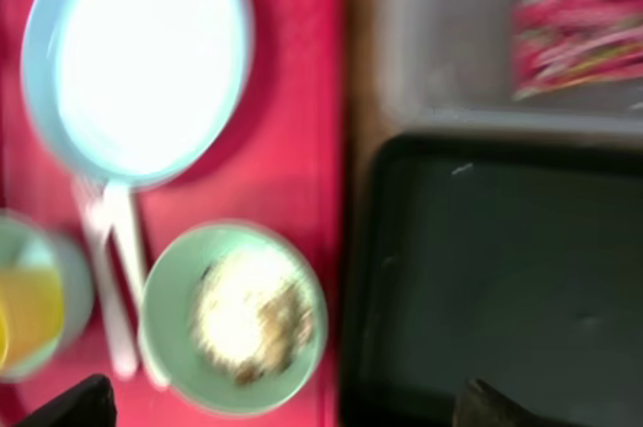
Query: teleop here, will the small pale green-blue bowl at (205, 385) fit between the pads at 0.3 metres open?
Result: Yes
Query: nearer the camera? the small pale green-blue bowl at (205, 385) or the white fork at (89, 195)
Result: The small pale green-blue bowl is closer to the camera.
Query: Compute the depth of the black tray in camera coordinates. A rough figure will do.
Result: About 0.27 metres from the camera.
